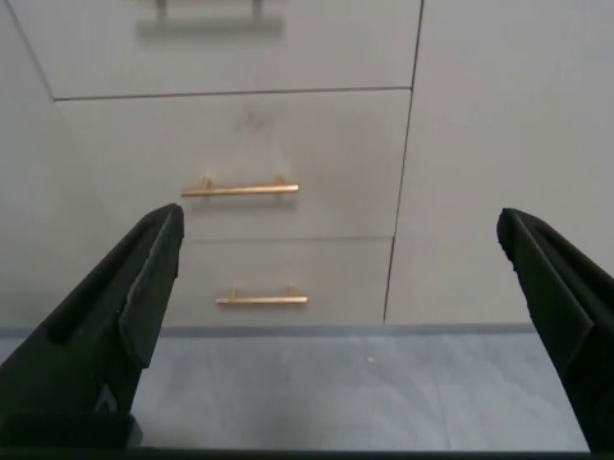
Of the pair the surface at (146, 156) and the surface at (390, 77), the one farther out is the surface at (146, 156).
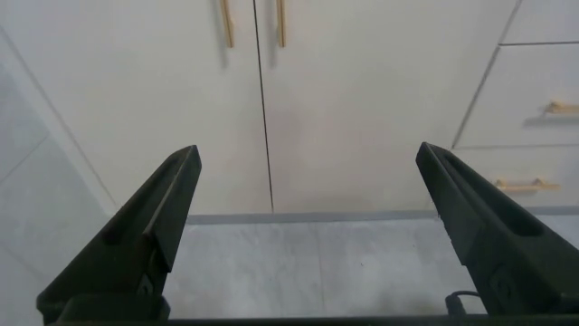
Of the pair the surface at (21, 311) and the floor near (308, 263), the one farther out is the floor near (308, 263).
